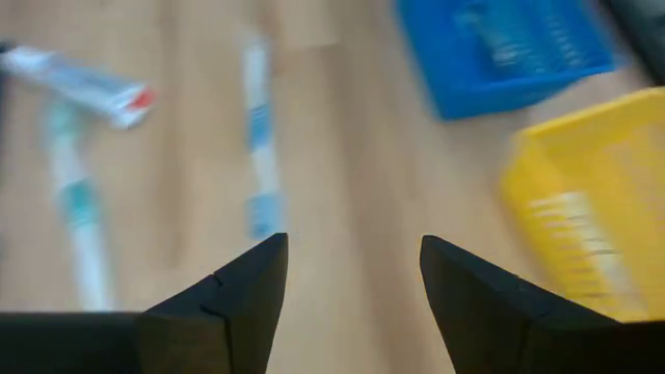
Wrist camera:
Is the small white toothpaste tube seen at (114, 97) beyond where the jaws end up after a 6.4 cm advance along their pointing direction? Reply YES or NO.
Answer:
YES
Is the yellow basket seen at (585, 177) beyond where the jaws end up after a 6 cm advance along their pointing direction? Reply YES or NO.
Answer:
YES
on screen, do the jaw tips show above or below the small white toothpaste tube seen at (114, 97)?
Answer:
Below
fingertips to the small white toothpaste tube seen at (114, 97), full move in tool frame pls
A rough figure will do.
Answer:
Left 17 cm, up 3 cm, forward 16 cm
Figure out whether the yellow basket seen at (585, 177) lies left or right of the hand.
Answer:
Right
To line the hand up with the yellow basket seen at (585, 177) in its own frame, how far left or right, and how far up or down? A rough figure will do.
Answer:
Right 18 cm, down 2 cm
